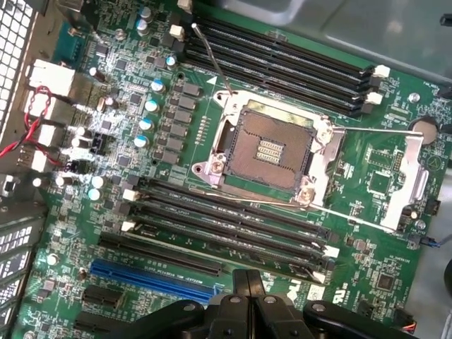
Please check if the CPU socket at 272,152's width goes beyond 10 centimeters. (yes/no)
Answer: No.
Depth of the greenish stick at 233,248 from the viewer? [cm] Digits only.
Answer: 20.7
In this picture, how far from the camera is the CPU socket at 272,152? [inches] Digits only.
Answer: 8.3
